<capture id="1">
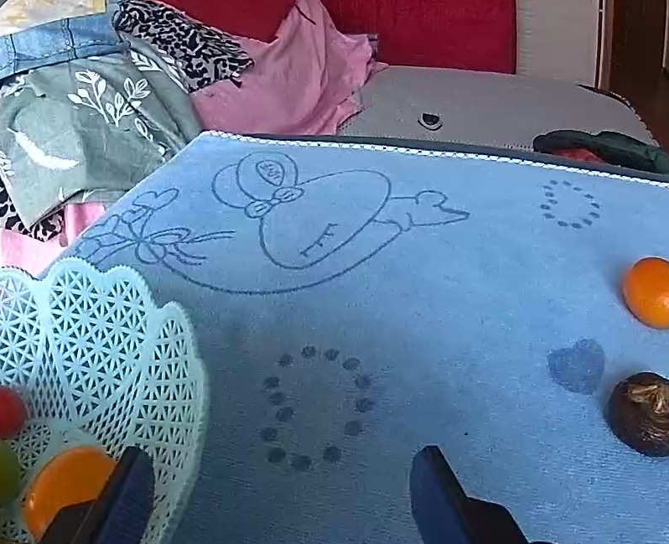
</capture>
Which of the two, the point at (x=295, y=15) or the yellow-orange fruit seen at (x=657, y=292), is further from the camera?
the point at (x=295, y=15)
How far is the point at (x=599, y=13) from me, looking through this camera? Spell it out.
nine feet
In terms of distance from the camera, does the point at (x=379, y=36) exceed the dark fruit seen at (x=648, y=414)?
yes
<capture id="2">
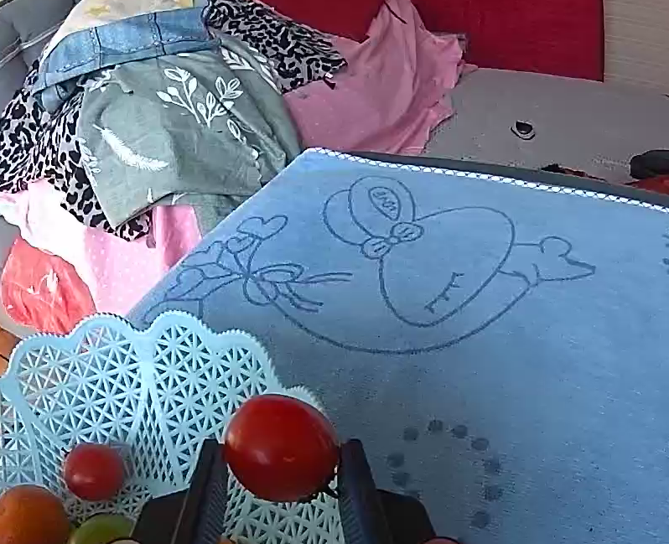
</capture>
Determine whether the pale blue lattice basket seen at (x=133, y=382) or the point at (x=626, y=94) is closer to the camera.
the pale blue lattice basket seen at (x=133, y=382)
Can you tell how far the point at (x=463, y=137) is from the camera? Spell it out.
five feet
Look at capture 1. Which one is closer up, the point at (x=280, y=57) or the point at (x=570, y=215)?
the point at (x=570, y=215)
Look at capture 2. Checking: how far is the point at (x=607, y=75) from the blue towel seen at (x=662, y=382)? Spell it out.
ten feet
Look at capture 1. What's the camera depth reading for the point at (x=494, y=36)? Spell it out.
nine feet
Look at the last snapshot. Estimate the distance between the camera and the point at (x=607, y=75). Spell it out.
nine feet
